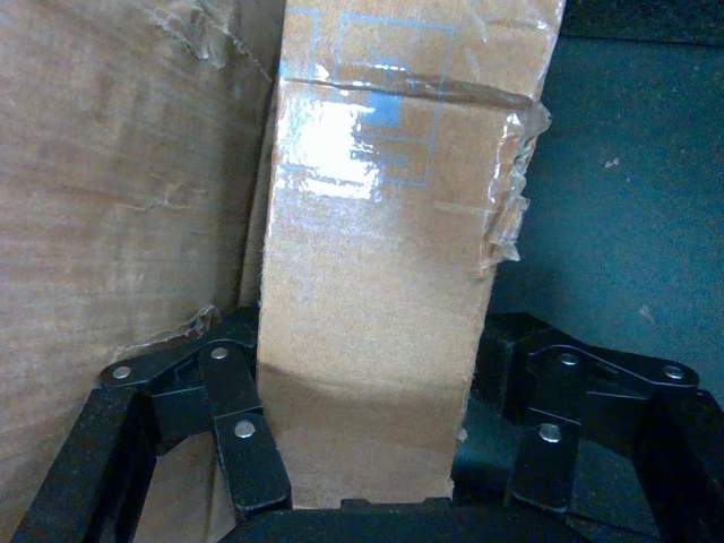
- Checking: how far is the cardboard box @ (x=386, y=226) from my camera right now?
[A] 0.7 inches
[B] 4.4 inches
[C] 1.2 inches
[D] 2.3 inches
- B
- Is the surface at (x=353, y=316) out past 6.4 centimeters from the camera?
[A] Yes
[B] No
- A
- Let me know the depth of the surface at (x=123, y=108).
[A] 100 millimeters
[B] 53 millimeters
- A
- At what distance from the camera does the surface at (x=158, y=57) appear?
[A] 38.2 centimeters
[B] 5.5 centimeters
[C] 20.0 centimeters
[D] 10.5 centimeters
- D
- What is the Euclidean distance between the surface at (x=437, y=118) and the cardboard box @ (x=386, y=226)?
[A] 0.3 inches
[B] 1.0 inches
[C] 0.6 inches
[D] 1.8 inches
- B
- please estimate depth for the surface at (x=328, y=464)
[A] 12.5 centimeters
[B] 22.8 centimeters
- A
